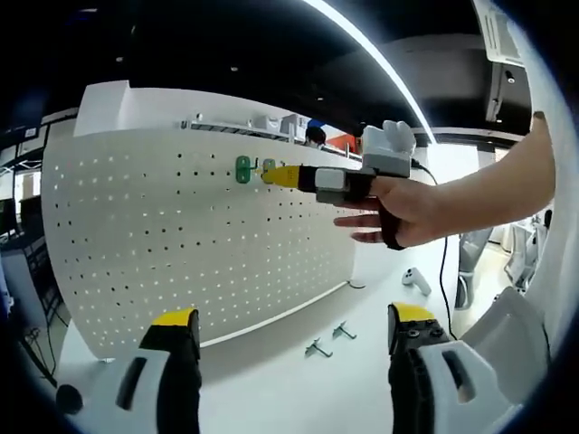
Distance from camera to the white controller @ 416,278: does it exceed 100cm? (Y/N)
N

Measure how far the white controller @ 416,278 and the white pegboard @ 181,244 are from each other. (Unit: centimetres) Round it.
62cm

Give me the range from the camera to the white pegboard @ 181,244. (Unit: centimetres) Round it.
24cm

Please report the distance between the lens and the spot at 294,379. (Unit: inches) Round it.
9in

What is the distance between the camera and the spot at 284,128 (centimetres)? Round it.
272cm

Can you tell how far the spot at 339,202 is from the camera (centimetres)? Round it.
24cm

